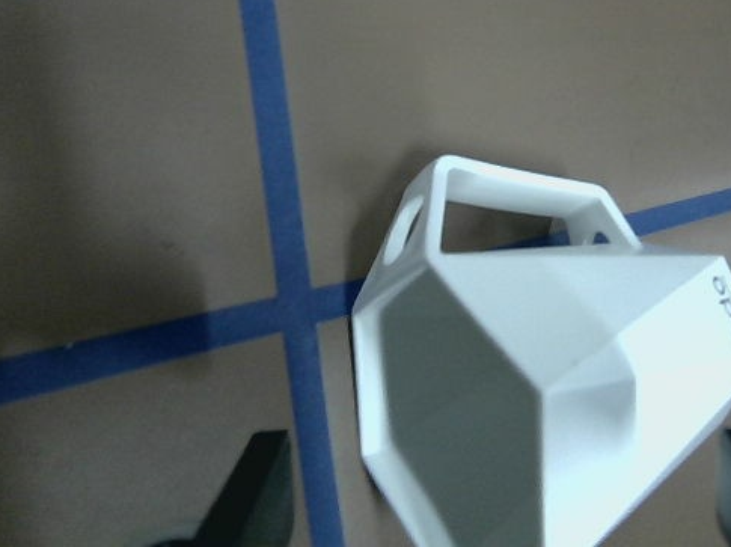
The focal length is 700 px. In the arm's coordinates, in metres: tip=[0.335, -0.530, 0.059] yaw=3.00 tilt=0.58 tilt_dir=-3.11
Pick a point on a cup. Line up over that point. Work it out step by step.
Cup: at (570, 381)
Where the gripper would land: (507, 438)
Gap right in the picture ≈ 0.009 m
Gap up in the picture ≈ 0.013 m
Picture right, in the arm's axes = (cos(yaw), sin(yaw)) = (cos(3.00), sin(3.00)) = (-0.990, 0.141)
Picture up, in the arm's axes = (-sin(yaw), cos(yaw)) = (-0.141, -0.990)
Move = gap right × picture right + gap up × picture up = 0.009 × (-0.990, 0.141) + 0.013 × (-0.141, -0.990) = (-0.011, -0.012) m
New position = tip + move = (0.335, -0.530) + (-0.011, -0.012) = (0.324, -0.542) m
Distance to move = √((-0.011)² + (-0.012)²) = 0.016 m
Lined up to begin with (within 0.02 m)? 0.016 < 0.02, so yes
